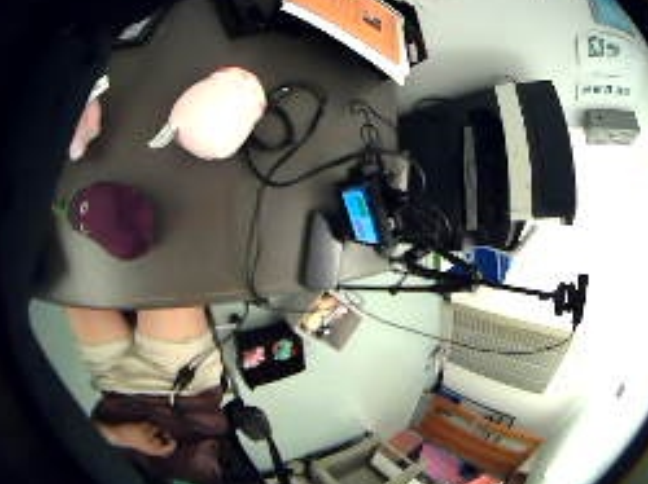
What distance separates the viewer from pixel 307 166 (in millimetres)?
344

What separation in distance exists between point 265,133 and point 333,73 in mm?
216

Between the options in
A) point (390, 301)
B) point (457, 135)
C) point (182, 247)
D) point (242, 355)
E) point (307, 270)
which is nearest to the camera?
point (182, 247)

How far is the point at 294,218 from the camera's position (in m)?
0.349

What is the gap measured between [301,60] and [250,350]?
4.108 feet

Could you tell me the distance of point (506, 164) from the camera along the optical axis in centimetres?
50.1

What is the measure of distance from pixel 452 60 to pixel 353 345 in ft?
6.242

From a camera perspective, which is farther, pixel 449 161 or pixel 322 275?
pixel 449 161

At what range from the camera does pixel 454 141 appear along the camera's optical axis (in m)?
0.599

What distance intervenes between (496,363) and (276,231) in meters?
2.883

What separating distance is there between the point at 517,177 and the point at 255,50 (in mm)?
759

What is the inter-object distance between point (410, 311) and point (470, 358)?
130.2 centimetres

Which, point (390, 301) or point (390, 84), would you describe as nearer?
point (390, 84)

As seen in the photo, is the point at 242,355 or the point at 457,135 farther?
the point at 242,355

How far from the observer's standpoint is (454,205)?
24.30 inches

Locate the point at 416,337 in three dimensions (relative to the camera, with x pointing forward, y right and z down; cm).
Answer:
(203.6, 104.4, 115.9)

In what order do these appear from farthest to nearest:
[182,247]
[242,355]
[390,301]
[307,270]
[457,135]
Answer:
[390,301] > [242,355] > [457,135] > [307,270] > [182,247]

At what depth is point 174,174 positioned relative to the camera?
0.240 m

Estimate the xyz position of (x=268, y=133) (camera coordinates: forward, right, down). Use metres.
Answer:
(0.300, -0.100, -0.184)

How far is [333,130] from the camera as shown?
0.356 m

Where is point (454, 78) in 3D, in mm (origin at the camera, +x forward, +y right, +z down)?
(499, 512, -646)

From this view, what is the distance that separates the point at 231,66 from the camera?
0.237 m

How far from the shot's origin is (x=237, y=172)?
287 millimetres
